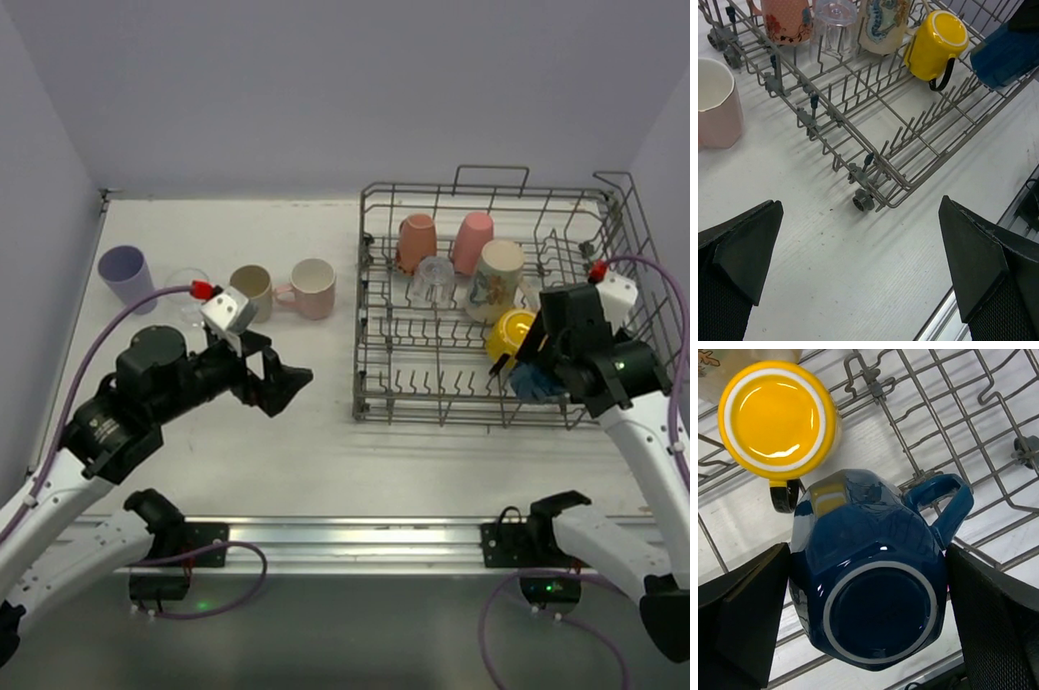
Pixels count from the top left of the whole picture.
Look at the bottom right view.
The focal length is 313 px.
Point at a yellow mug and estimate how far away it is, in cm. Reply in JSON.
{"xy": [778, 420], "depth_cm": 21.4}
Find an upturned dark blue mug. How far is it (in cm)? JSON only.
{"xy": [862, 523], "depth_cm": 12.9}
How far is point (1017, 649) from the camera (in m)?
0.069
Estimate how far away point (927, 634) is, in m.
0.127
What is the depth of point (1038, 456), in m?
0.302
